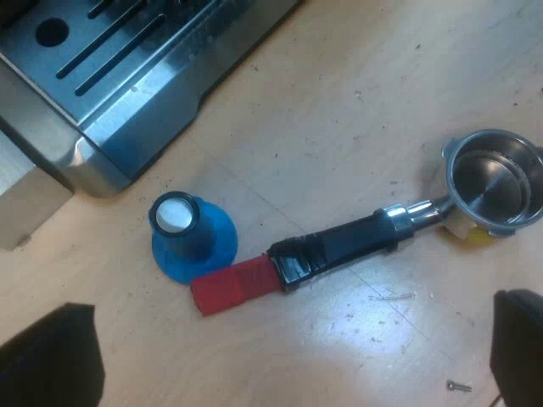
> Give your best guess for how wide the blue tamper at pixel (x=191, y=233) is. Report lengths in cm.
Roughly 4.8 centimeters.
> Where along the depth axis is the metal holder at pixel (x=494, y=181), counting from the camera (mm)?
Its depth is about 300 millimeters.
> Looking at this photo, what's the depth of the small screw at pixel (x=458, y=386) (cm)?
Roughly 29.0 centimeters from the viewpoint.
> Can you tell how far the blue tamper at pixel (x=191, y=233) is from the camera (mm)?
248 millimeters, roughly.
